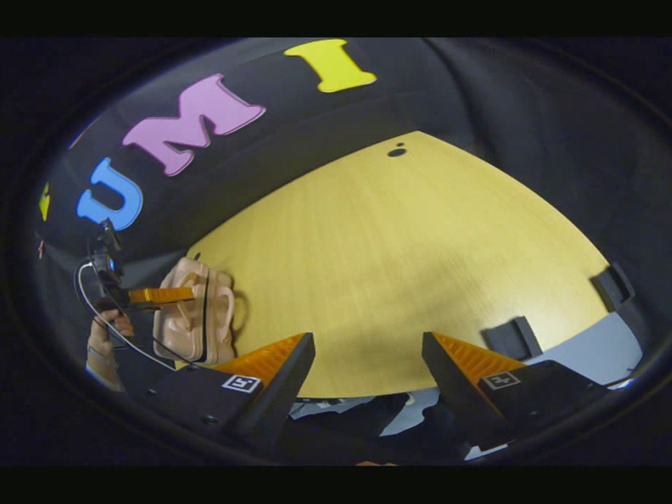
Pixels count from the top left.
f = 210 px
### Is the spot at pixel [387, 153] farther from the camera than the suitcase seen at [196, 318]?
yes

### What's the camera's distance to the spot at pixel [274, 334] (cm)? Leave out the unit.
36

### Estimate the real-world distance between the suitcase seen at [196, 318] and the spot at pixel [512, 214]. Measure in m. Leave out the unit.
0.65

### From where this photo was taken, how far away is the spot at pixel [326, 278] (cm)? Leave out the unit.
37

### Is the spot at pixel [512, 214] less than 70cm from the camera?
yes

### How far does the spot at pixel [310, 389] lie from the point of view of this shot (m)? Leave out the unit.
0.26

